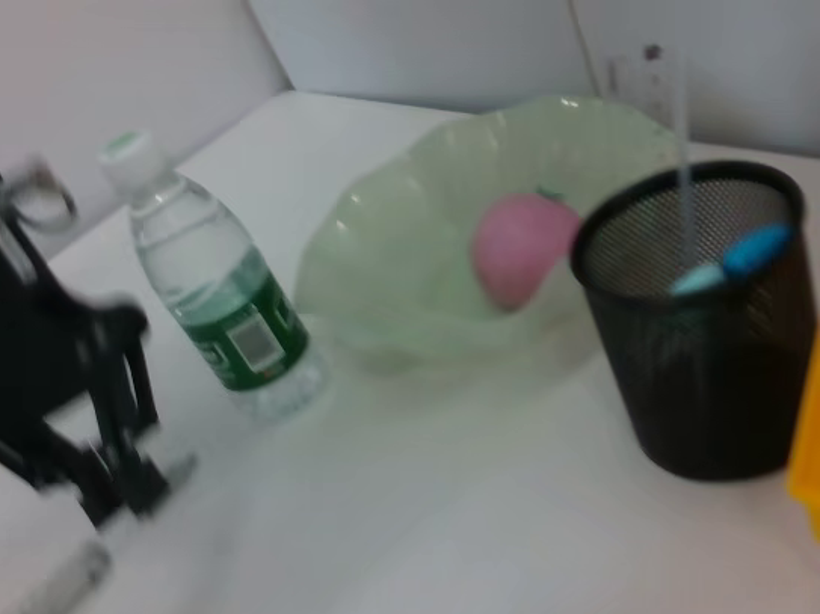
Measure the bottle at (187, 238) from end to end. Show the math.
Actual size ≈ 17.8 cm
Opposite edges: (121, 135), (295, 409)
Size in pixels = sqrt((295 - 121)^2 + (409 - 135)^2) = 325 px
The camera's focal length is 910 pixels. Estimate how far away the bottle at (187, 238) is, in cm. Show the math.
Depth = focal length * actual size / size in pixels = 910 * 17.8 / 325 = 49.8 cm
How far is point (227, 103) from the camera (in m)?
0.931
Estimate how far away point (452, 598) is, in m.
0.388
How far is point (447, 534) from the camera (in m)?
0.415
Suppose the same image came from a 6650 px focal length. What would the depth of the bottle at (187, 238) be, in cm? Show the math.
Depth = focal length * actual size / size in pixels = 6650 * 17.8 / 325 = 364.2 cm
